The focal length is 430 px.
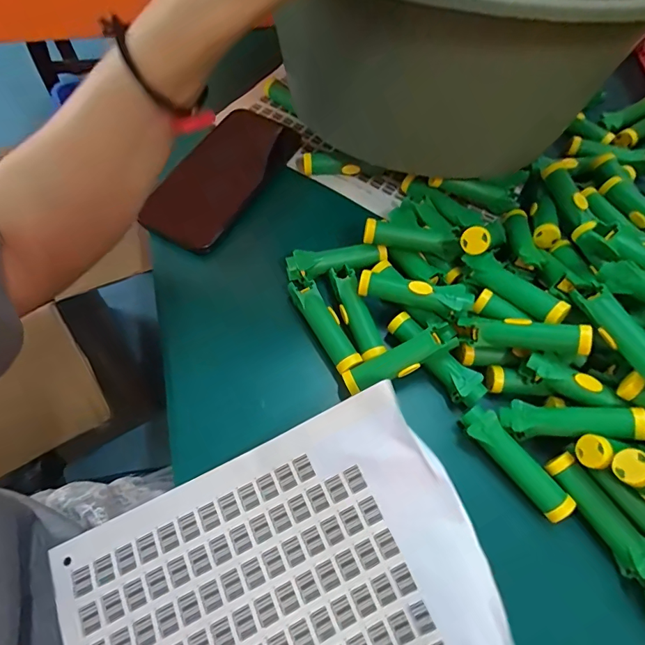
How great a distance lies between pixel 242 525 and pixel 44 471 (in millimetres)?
416

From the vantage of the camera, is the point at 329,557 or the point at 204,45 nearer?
the point at 204,45

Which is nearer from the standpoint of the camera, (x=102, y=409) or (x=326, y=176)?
(x=326, y=176)

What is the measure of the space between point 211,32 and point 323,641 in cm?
31.9

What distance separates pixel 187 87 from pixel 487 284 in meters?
0.234

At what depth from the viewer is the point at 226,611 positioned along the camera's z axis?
0.796 ft

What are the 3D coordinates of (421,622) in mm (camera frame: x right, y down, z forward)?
(55, 166, 236)

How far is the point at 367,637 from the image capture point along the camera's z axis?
0.238 m

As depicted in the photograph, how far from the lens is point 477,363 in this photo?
0.310 metres

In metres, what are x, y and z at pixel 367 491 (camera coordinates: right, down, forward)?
(0.028, 0.103, 0.261)

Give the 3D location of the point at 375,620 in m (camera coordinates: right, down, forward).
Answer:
(0.030, 0.169, 0.241)

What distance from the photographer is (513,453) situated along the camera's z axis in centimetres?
27.3

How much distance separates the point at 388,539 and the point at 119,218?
270mm

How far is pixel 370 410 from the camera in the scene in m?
0.267

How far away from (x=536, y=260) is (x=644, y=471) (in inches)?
6.17

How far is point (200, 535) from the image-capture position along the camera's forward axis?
0.260m

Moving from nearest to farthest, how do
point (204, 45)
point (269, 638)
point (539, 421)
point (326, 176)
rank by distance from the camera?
point (204, 45) → point (269, 638) → point (539, 421) → point (326, 176)

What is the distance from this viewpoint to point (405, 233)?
0.327m

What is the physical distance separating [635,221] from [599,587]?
267 millimetres

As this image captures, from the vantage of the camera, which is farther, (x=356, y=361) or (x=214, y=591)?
(x=356, y=361)

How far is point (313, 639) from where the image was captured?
238 mm

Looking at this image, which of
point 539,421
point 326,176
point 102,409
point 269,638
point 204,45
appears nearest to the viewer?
point 204,45

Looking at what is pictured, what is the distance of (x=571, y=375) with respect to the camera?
0.917 ft
